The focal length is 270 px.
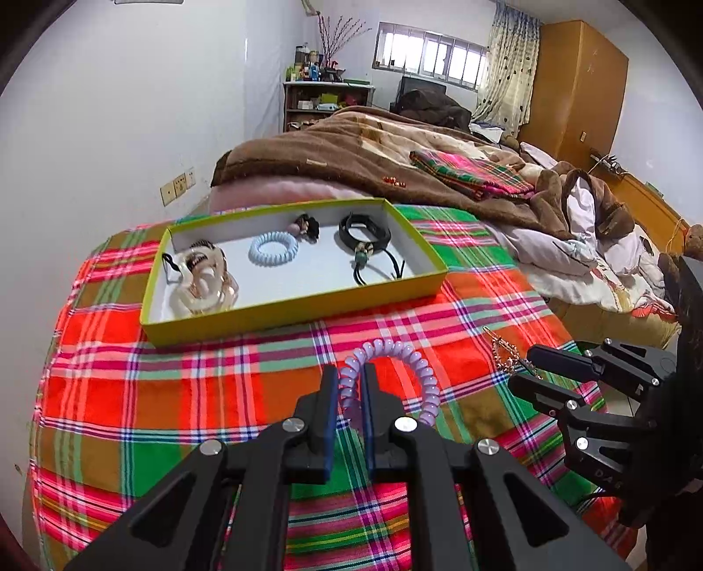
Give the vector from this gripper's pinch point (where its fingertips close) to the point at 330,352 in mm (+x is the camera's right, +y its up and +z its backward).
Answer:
(-13, -3, -76)

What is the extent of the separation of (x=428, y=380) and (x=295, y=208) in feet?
0.837

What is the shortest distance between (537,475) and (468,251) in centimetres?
28.2

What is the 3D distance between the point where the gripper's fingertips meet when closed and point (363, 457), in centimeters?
6.6

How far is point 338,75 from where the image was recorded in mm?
1700

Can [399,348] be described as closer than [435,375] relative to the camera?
Yes

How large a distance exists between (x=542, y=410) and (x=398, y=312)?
0.498ft

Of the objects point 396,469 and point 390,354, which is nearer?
point 396,469

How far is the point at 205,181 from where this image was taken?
117.0 centimetres

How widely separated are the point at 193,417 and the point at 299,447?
130mm

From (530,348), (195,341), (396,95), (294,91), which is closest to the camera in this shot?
(530,348)

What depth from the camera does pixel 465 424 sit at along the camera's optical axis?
0.575ft

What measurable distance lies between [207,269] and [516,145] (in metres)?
2.588

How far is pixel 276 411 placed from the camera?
0.169 metres

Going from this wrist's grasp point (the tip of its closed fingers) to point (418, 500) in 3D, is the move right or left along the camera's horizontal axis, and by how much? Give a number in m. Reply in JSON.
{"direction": "right", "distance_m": 0.016}

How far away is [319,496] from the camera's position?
13.4cm

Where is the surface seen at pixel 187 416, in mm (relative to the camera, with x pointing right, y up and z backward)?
(-113, -80, -154)

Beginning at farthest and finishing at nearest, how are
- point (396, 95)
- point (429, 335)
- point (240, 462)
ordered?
1. point (396, 95)
2. point (429, 335)
3. point (240, 462)

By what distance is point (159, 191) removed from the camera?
0.864m

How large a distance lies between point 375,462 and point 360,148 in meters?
0.694

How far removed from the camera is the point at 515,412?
0.181m

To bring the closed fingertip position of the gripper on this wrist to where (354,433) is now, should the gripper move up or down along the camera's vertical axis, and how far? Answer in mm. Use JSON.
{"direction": "down", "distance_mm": 51}

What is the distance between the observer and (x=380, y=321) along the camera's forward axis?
23.5 cm

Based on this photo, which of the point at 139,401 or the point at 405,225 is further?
the point at 405,225

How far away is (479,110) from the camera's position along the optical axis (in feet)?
5.888

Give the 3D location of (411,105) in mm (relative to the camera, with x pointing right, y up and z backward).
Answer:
(521, 1633, -1756)

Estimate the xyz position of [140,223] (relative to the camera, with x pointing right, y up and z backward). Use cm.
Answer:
(-81.9, 31.2, -80.3)
